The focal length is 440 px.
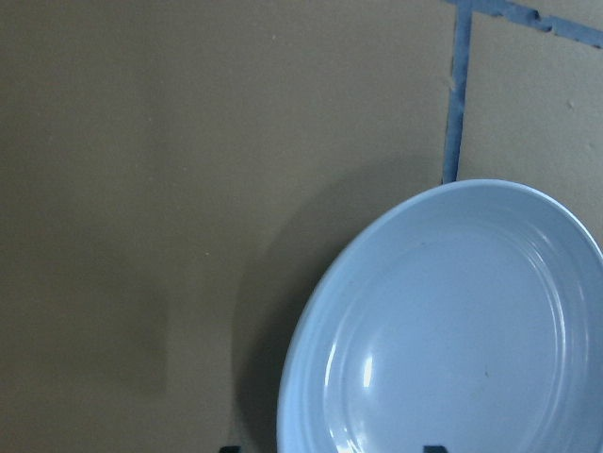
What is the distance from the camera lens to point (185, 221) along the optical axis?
18.1 cm

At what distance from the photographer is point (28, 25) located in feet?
0.514

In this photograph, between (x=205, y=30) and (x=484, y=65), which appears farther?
(x=484, y=65)

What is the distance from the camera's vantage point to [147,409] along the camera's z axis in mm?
180

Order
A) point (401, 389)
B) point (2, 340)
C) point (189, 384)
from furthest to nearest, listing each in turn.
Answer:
point (401, 389), point (189, 384), point (2, 340)

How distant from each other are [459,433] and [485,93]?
0.585 ft

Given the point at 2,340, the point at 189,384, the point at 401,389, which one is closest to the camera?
the point at 2,340

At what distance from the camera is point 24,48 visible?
15.7 centimetres

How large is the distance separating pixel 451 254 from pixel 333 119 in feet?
0.297

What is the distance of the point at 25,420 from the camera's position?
0.164 metres

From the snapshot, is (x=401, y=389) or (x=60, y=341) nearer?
(x=60, y=341)

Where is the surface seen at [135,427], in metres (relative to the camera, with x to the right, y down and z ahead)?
(-0.068, 0.081, 0.179)

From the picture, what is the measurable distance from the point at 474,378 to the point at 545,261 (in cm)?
7.5

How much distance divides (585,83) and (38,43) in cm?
27.8

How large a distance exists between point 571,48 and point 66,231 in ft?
0.907

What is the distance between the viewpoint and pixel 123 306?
6.86 inches

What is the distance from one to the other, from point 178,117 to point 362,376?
0.142 m

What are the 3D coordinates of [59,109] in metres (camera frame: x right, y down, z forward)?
(-0.090, -0.044, 0.162)

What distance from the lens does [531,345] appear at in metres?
0.245

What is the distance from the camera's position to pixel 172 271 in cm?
18.0

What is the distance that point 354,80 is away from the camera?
203mm

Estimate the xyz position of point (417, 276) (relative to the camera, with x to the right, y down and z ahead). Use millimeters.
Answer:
(57, 23, 216)
